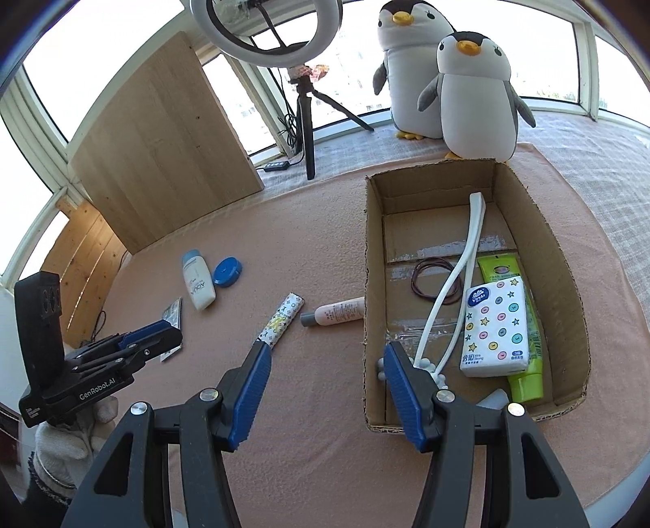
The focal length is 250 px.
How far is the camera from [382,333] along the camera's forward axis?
212 mm

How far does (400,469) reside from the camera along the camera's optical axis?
15.7cm

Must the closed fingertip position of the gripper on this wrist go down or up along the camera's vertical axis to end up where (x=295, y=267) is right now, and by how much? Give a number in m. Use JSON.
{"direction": "up", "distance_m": 0.055}

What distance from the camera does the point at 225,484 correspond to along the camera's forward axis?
0.044 meters

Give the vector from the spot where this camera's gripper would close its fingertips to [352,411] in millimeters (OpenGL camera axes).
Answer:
(22, -79, -72)

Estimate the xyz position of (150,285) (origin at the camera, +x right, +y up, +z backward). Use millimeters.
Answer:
(-404, -8, -473)

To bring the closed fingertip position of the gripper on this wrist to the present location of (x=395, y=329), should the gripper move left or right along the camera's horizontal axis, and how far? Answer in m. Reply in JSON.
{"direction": "right", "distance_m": 0.063}

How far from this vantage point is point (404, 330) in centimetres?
22.1

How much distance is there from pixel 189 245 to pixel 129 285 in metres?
0.265

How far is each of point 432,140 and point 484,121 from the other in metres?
0.159

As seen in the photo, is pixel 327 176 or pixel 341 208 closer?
pixel 341 208

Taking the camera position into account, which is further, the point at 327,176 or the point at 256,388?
the point at 327,176

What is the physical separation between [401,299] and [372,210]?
0.317 feet

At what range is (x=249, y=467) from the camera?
197 millimetres

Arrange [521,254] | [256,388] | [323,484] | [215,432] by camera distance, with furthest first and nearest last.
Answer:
[521,254], [323,484], [256,388], [215,432]

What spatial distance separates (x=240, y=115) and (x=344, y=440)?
2.114 ft

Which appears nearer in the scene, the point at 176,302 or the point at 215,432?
the point at 215,432

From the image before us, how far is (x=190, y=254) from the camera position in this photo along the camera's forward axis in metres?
0.400

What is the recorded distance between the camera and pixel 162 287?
44.0cm

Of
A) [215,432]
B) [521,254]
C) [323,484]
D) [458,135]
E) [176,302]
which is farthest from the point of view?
[176,302]

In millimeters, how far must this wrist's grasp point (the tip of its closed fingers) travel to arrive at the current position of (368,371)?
44

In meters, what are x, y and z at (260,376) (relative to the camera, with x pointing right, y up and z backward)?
(-0.027, -0.039, -0.096)

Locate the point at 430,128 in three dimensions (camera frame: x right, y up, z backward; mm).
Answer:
(183, 273, -355)

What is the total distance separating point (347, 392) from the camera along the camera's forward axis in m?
0.213

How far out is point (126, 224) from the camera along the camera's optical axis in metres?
0.556

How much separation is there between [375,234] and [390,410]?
167 mm

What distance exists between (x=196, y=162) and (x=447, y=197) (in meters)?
0.474
